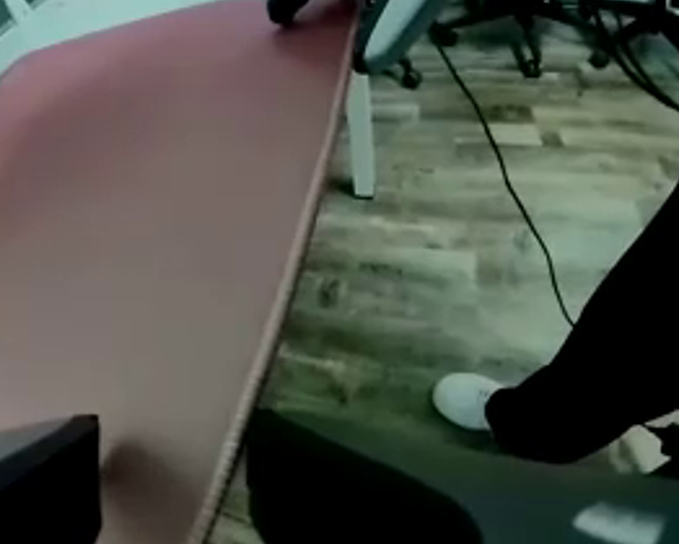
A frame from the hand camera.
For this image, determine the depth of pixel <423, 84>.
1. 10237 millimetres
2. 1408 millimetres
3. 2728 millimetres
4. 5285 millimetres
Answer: 2
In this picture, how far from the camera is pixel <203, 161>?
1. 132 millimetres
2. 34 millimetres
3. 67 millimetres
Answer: 1
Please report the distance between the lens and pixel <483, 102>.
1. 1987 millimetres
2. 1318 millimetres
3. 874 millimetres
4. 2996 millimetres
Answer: 2
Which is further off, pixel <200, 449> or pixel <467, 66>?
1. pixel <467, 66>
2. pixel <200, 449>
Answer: 1
